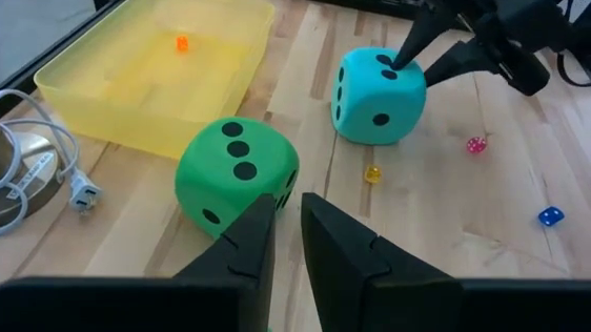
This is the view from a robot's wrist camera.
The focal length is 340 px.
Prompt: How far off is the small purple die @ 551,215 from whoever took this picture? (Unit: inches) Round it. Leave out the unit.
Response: 13

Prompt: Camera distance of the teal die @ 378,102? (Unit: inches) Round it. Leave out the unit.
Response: 13

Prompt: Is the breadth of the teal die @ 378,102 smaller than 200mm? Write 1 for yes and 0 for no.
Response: 1

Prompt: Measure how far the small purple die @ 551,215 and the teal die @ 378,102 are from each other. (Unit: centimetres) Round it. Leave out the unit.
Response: 19

